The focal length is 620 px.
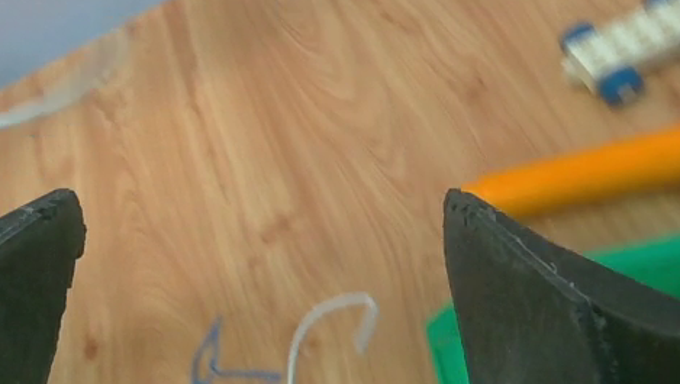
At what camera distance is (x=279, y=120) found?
0.522 meters

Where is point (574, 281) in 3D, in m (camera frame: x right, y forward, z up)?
(0.033, 0.093, -0.012)

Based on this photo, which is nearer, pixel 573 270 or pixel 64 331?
pixel 573 270

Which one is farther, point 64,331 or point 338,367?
point 64,331

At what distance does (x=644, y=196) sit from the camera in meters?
0.407

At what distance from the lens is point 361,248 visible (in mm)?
447

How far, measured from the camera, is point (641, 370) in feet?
0.226

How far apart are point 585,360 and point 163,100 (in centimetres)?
54.2

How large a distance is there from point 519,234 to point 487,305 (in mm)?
15

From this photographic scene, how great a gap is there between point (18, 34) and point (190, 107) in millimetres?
268

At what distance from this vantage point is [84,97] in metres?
0.608

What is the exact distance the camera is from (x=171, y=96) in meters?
0.573

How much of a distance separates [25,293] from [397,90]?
1.361 ft

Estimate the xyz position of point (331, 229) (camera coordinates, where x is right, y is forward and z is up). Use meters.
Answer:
(-0.008, 0.461, -0.027)

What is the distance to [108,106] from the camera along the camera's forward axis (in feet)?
1.948

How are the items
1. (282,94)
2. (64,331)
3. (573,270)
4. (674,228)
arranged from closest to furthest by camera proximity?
(573,270), (674,228), (64,331), (282,94)

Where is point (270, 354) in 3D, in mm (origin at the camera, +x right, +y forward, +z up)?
(-48, 430, -109)

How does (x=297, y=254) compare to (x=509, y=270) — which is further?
(x=297, y=254)

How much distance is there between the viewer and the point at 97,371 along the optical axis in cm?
45.9

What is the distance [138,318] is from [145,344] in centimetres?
2.3

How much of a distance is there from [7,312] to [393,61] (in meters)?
0.443

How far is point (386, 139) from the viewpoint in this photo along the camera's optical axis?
1.586 feet

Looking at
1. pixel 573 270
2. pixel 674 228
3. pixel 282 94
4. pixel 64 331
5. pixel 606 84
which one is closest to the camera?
pixel 573 270
